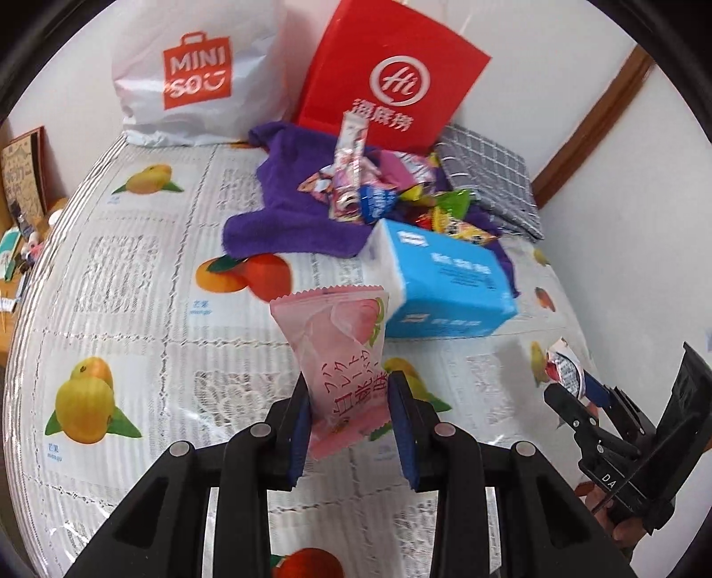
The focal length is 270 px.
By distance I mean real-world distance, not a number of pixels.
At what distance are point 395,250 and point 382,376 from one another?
0.412 feet

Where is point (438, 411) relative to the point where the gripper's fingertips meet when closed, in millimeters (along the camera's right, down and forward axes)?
(76, 53, 85)

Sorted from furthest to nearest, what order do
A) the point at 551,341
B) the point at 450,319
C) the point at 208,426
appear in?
the point at 551,341 → the point at 450,319 → the point at 208,426

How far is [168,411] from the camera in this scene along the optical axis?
0.139 meters

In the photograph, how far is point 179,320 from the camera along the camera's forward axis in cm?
17.2

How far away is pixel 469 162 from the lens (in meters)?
0.444

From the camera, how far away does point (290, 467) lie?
0.065 metres

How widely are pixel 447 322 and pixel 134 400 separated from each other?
257 mm

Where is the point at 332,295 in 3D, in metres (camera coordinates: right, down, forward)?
(-0.007, -0.006, 0.112)

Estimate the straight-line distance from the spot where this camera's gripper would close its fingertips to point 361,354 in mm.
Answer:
28

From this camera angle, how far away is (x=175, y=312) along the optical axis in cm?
17.3

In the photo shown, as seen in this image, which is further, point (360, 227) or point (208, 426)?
point (360, 227)

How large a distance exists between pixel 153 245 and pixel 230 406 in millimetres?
154

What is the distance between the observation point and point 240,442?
0.224 feet

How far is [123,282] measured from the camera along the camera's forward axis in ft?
0.536

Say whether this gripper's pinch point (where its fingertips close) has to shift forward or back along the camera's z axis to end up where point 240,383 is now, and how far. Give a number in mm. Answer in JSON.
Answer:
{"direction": "forward", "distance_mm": 38}

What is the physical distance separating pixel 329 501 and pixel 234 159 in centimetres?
37.1

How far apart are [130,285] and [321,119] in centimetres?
32.9

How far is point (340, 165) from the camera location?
8.83 inches

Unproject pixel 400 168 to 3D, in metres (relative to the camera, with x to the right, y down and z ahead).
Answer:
(0.053, -0.150, 0.260)

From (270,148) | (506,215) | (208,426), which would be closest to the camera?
(208,426)

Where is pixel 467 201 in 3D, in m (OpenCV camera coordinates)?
(0.162, -0.149, 0.333)

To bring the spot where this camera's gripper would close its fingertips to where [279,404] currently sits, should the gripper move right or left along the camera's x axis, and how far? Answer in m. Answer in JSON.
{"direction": "left", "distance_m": 0.025}

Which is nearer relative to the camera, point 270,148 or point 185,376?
point 185,376

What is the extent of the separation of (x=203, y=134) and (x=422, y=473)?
1.356 feet

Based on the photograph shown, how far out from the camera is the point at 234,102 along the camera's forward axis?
0.787 feet

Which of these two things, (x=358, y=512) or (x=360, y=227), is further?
(x=360, y=227)
